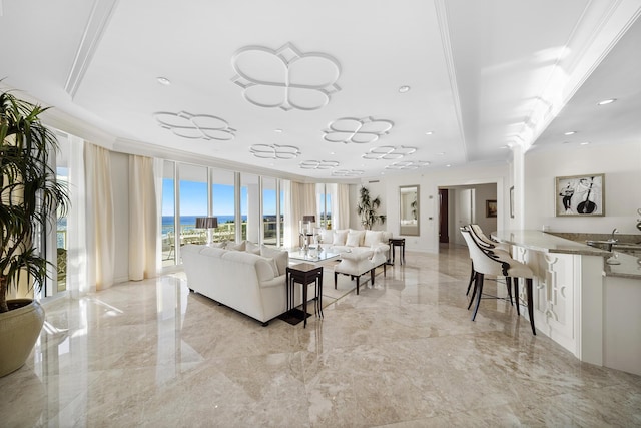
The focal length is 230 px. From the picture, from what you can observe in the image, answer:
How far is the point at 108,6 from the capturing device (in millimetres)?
1455

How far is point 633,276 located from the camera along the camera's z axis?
1.90 m

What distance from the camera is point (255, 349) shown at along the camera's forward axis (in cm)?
229

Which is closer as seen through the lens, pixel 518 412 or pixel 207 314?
pixel 518 412

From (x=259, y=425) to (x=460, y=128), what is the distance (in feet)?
14.3

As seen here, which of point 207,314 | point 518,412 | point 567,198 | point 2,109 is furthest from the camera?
point 567,198

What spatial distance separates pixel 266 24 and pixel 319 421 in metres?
2.72

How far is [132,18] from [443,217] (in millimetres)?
10221

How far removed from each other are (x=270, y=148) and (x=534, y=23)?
4090mm

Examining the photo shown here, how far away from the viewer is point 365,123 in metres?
3.42

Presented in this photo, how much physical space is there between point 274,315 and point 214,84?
270 cm

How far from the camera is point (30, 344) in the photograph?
207 cm

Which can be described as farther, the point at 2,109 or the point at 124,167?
the point at 124,167

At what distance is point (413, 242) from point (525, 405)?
22.0 ft

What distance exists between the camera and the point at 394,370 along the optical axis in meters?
1.98

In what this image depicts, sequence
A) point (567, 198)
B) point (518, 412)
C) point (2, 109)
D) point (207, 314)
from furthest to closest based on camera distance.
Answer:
point (567, 198) → point (207, 314) → point (2, 109) → point (518, 412)

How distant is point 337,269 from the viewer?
420 cm

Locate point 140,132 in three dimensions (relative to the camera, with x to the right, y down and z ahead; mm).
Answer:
(-3057, -1379, 3865)

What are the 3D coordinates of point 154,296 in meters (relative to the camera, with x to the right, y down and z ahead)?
(-2.73, 1.35, 3.74)

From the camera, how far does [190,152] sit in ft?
17.1

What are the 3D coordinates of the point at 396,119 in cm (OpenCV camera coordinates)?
(109, -136, 328)

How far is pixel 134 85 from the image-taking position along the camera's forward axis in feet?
7.75

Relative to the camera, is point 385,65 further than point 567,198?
No
